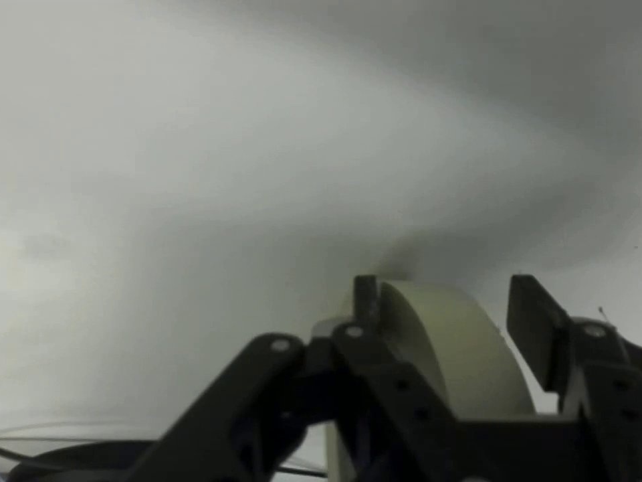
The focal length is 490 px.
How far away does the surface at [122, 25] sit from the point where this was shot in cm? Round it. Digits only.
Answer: 12
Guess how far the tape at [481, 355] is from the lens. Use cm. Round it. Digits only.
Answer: 15
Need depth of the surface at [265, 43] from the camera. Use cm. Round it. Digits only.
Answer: 12
